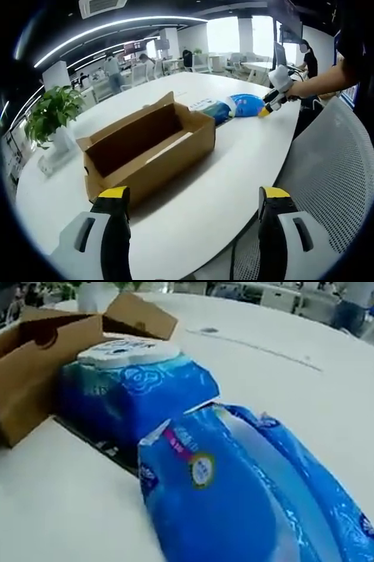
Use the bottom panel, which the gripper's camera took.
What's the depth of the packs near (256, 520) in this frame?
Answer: Approximately 9.3 cm.
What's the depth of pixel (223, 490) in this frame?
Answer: Approximately 11.0 cm.
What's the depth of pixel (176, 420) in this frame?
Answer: Approximately 14.9 cm.
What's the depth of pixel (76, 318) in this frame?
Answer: Approximately 30.2 cm.
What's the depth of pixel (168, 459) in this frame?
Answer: Approximately 14.0 cm.
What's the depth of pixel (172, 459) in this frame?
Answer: Approximately 13.8 cm.
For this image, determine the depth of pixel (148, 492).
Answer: Pixel (148, 492) sits about 14.8 cm away.
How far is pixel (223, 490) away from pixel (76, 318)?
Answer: Somewhere around 31.5 cm.
